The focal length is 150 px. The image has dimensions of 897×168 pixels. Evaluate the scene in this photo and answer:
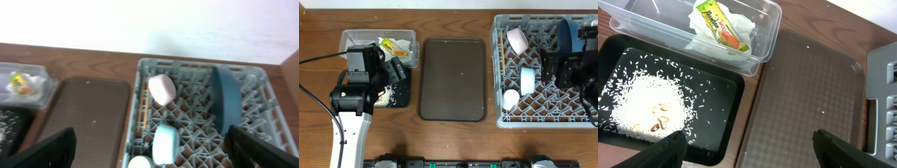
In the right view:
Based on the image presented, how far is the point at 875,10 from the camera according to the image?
1.565 feet

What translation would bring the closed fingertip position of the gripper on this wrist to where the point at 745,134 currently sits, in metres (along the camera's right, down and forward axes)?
(-0.005, 0.079, 0.244)

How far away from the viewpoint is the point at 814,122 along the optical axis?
1.269ft

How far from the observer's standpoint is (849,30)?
483mm

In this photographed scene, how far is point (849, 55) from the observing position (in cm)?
46.1

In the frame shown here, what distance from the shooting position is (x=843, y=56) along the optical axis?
45.1cm

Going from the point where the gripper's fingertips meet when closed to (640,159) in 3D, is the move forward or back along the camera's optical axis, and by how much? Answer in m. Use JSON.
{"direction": "back", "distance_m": 0.034}

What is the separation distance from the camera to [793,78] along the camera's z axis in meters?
0.398

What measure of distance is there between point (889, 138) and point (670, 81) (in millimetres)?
527

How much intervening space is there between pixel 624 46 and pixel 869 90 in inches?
24.72

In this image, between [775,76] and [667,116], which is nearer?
[667,116]

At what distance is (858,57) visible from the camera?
1.544 ft

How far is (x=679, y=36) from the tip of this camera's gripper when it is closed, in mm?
239

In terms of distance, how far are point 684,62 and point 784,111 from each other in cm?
26.1

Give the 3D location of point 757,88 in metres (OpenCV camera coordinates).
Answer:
(0.021, 0.010, 0.370)

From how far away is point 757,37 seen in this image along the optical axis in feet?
1.247

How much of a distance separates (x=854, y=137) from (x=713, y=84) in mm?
396

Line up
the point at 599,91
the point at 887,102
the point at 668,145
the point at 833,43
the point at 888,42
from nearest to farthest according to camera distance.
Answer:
the point at 668,145, the point at 599,91, the point at 887,102, the point at 833,43, the point at 888,42

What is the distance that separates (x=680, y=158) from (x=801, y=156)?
0.342 m

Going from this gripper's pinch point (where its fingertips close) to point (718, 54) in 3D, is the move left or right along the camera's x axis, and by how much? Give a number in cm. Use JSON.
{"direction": "left", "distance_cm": 6.1}

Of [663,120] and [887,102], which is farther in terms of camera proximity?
[887,102]

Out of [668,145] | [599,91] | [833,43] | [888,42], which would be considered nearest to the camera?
[668,145]

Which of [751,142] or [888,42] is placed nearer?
[751,142]

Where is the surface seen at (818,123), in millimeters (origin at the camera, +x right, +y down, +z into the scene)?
(179, 102, 389)

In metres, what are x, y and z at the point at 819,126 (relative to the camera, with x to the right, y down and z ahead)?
(0.181, 0.109, 0.387)

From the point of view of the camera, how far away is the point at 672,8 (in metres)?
0.357

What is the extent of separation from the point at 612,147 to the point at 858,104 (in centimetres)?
58.4
